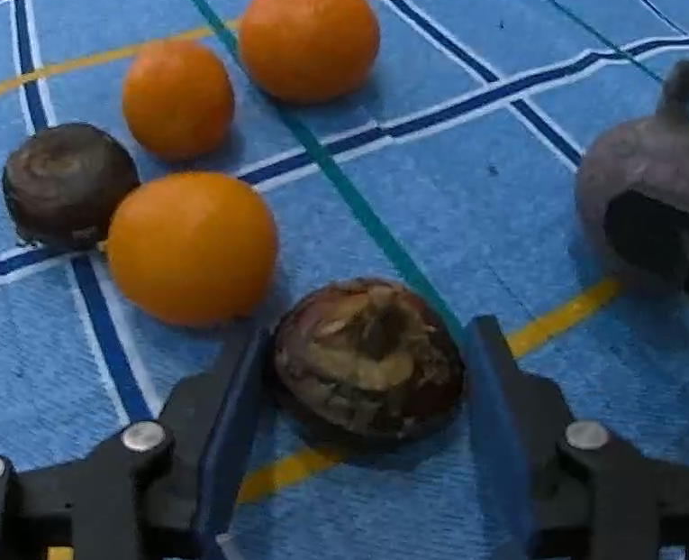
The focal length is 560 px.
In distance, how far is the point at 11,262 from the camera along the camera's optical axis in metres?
0.13

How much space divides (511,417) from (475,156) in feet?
0.34

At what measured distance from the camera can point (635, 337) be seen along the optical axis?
137 mm

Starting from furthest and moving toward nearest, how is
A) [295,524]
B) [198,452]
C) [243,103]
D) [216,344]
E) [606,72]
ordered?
[606,72]
[243,103]
[216,344]
[295,524]
[198,452]

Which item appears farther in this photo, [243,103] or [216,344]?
[243,103]

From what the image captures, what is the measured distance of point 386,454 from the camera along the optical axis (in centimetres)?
11.9

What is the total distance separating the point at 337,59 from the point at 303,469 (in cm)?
11.9

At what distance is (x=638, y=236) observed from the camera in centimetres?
11.1

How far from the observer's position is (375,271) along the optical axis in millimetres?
144

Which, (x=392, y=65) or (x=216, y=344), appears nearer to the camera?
(x=216, y=344)

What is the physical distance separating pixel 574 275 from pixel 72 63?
0.615 ft

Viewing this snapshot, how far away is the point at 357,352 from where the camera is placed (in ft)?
0.35

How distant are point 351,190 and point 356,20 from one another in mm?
56

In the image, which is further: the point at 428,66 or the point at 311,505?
the point at 428,66

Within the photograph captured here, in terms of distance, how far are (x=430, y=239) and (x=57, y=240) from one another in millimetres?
100

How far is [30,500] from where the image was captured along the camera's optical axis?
70 millimetres

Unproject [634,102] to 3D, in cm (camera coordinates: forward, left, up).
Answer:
(18.5, -11.4, 6.6)

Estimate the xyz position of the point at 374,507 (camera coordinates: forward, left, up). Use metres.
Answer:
(0.112, -0.006, -0.050)

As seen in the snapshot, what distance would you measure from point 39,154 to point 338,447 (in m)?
0.10

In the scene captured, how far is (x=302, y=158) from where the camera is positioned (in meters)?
0.16

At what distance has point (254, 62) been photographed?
0.16 m

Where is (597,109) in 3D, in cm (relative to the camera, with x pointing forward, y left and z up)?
(18.2, -9.5, 6.1)

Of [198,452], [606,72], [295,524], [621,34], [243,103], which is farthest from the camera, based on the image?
[621,34]
